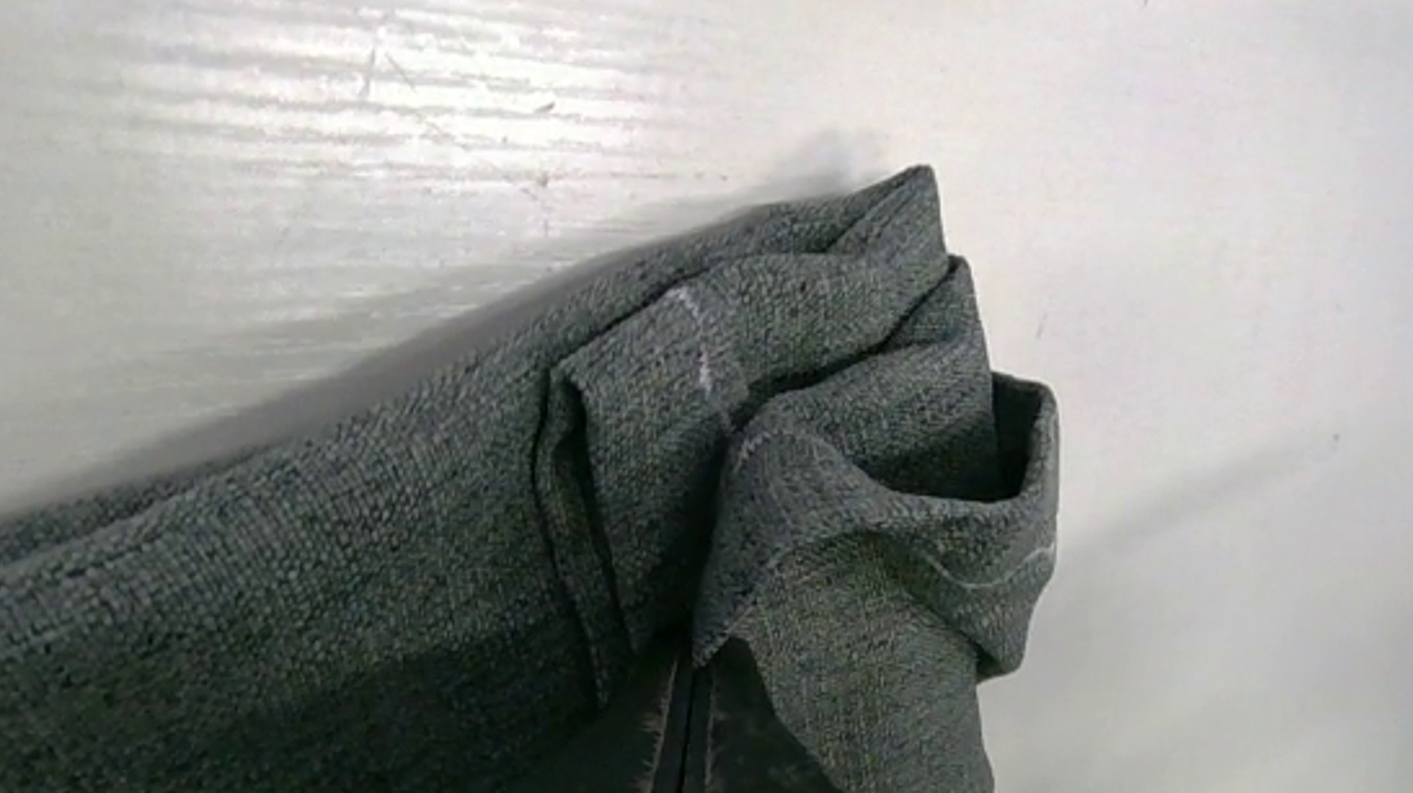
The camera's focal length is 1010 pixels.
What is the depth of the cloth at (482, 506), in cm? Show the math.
Physical size: about 13.6 cm
Edge pixels: (30, 512), (1056, 499)
Size in the image = sqrt((1056 - 30)^2 + (512 - 499)^2) = 1026 px
Depth = focal length * physical size / size in the image = 1010 * 13.6 / 1026 = 13.4 cm
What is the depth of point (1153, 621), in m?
0.270
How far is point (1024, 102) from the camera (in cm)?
18.2
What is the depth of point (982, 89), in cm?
17.4
